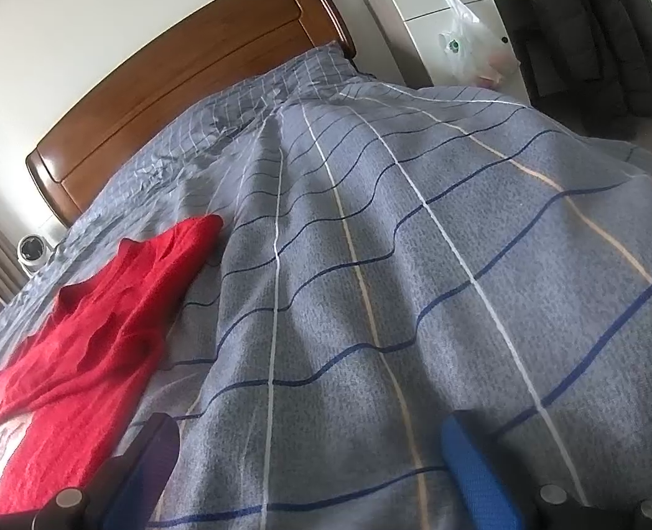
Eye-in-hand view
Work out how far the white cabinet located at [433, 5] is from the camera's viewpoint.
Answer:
approximately 112.7 cm
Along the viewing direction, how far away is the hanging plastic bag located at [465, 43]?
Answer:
approximately 114.2 cm
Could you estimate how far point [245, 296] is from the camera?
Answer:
approximately 22.0 cm
